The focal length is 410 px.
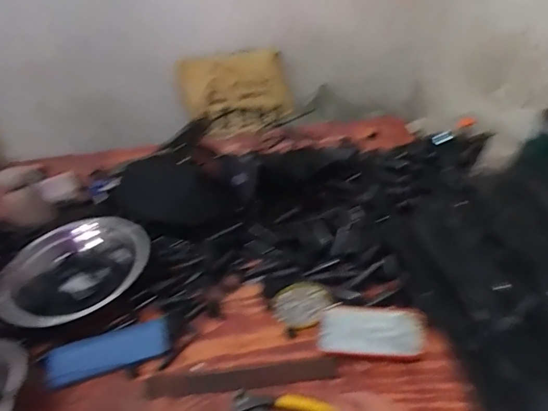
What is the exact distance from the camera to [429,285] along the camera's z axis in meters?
0.631

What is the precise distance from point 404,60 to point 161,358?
2000 millimetres

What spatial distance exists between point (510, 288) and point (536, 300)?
0.117 ft

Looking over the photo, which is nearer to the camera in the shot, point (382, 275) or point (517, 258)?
point (517, 258)

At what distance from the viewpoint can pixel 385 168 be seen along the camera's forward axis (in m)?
0.940

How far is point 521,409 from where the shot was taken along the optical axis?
503mm

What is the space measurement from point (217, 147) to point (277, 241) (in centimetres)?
39.0

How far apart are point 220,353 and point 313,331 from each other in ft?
0.466

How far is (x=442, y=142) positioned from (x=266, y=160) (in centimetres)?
43.0

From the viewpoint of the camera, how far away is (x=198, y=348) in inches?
24.97

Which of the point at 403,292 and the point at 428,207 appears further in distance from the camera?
the point at 428,207

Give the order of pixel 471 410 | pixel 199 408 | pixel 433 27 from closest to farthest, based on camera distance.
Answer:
pixel 471 410, pixel 199 408, pixel 433 27

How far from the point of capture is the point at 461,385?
0.519 metres

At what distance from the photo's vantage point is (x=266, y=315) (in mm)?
666

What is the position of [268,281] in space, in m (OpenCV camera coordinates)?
(-0.009, 0.131, 0.717)

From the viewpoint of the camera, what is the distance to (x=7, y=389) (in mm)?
585

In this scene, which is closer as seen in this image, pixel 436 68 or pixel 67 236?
pixel 67 236

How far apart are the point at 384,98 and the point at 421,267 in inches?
67.42

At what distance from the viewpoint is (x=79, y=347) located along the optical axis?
2.098ft

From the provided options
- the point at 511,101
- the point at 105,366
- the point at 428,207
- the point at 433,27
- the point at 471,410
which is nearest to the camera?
the point at 471,410

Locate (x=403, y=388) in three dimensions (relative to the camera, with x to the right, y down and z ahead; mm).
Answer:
(171, 241, 533)

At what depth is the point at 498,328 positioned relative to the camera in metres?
0.542

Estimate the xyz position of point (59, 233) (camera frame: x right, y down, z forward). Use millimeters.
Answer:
(-386, 50, 770)
